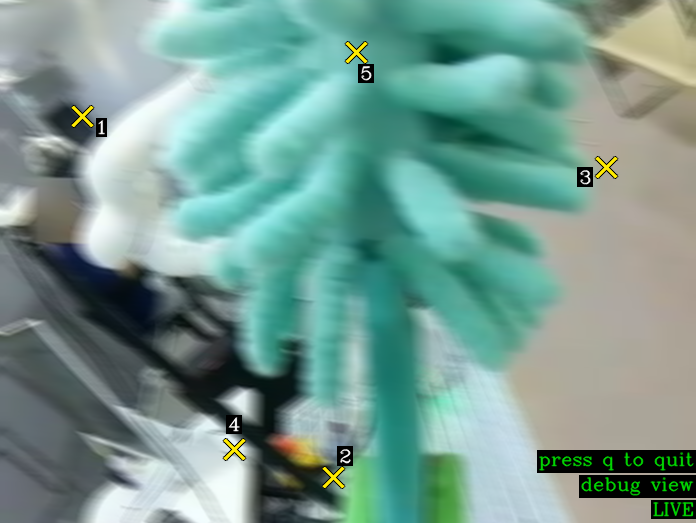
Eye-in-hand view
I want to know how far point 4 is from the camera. 1187 mm
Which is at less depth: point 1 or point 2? point 2
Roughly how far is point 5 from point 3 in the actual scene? 1018 mm
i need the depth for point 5 93 mm
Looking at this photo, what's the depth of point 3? 1008 mm
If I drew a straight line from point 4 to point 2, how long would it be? 211 mm
